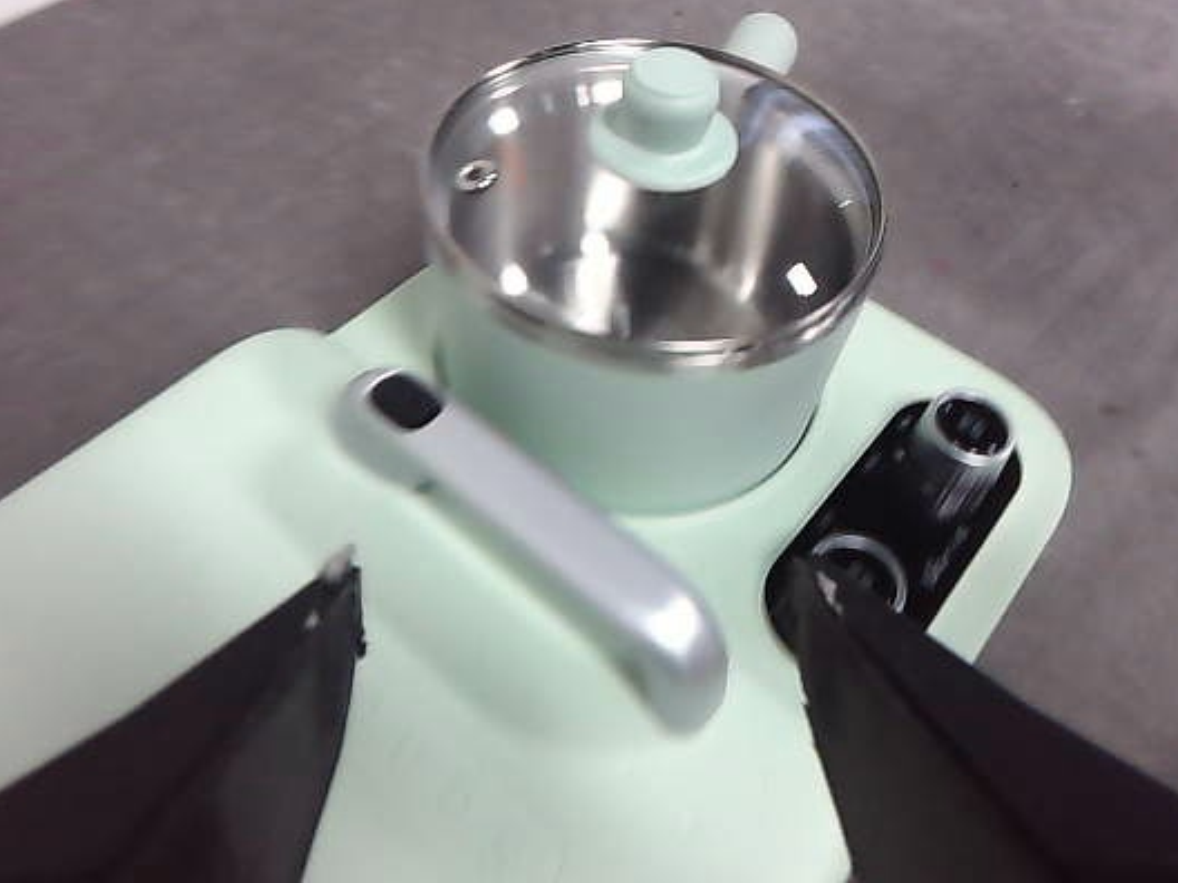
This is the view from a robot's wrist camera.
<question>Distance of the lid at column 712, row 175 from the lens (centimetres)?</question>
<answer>32.6</answer>
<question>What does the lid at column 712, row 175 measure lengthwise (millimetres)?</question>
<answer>152</answer>
